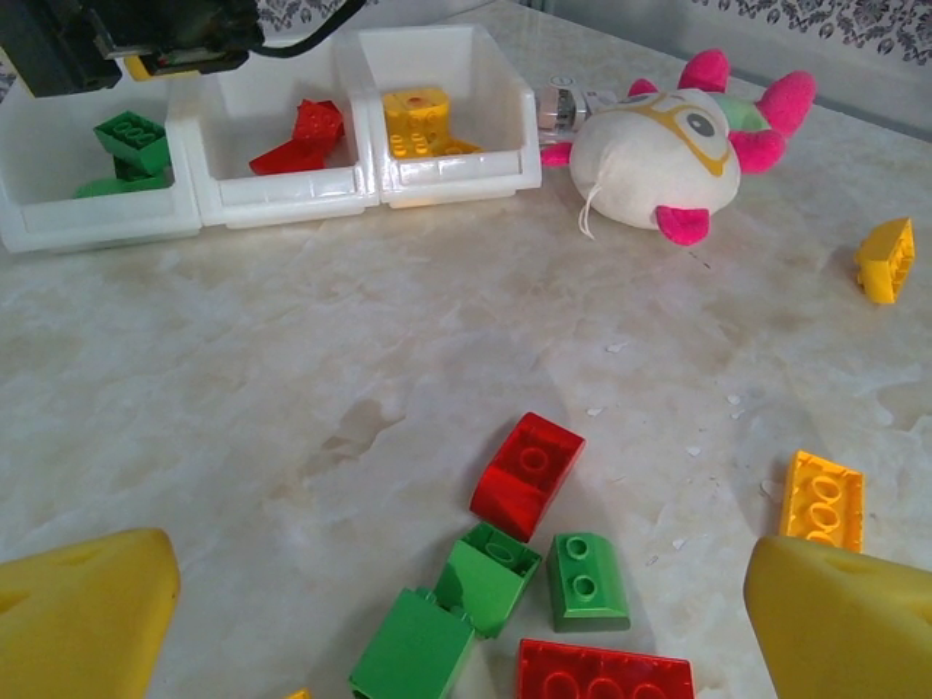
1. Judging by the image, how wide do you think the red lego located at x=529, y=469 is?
That'd be about 3.2 cm.
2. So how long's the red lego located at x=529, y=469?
My estimate is 5.8 cm.
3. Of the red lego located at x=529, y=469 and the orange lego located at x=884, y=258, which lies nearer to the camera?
I'd say the red lego.
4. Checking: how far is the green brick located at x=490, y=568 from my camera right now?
Close to 22.8 cm.
